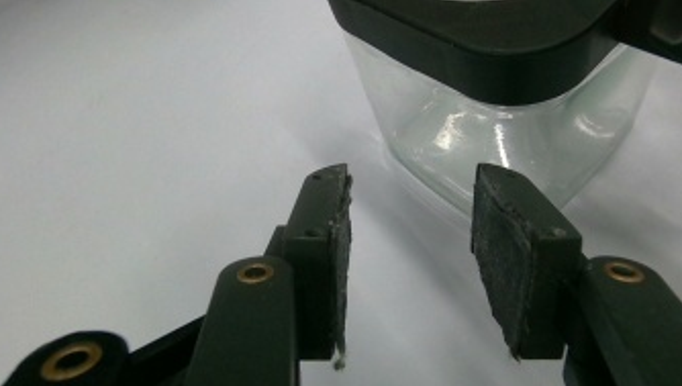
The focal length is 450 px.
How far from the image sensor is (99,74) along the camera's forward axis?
0.266 m

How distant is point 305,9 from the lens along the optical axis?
0.790 feet

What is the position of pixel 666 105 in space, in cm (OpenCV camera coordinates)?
(11.6, -3.1, 14.7)

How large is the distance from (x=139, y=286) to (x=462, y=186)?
128 mm

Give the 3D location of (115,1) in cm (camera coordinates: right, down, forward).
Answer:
(-15.3, -13.1, 30.9)

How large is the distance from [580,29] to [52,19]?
358 mm

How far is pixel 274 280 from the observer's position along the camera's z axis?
0.228ft

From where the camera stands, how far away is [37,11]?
33.3 cm

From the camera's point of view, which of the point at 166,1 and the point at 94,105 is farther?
the point at 166,1

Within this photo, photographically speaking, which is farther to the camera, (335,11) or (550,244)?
(335,11)

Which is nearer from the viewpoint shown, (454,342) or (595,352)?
(595,352)

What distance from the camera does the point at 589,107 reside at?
0.156 metres

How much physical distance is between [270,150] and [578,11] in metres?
0.140

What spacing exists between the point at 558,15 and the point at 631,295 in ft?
0.162

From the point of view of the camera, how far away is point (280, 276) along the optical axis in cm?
7.0

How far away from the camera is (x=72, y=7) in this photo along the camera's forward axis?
1.055ft

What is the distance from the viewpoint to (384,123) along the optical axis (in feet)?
0.593
